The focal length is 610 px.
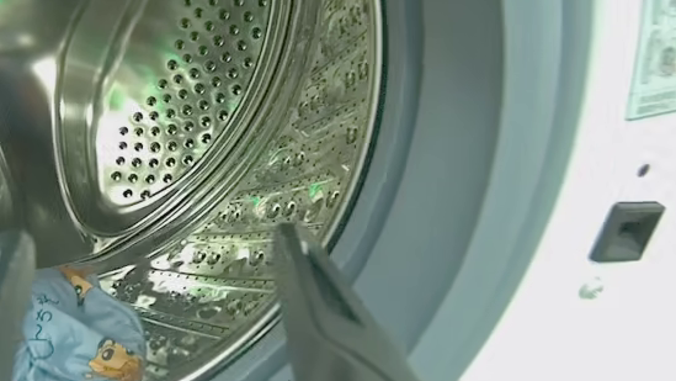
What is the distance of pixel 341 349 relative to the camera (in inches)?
3.24

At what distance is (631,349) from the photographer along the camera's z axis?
258 millimetres

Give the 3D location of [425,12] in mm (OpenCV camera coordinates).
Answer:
(26, -54, 194)

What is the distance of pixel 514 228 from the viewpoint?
0.664ft

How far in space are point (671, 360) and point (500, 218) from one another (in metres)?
0.103

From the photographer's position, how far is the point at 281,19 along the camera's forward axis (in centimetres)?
52.5

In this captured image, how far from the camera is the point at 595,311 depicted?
0.247 metres

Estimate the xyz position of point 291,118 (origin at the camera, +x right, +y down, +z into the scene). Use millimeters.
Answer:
(-40, -61, 535)

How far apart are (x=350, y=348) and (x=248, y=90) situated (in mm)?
477

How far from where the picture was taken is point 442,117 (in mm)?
202

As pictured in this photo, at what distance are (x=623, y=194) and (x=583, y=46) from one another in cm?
6.1

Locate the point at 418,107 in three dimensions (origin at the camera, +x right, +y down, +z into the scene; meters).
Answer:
(0.025, -0.027, 0.213)

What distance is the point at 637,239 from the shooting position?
0.236 meters

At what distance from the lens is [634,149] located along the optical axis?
0.702 ft

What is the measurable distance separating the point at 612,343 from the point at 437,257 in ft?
0.283

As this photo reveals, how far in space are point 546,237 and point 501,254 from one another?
0.067 feet

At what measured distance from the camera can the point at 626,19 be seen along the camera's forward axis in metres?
0.186
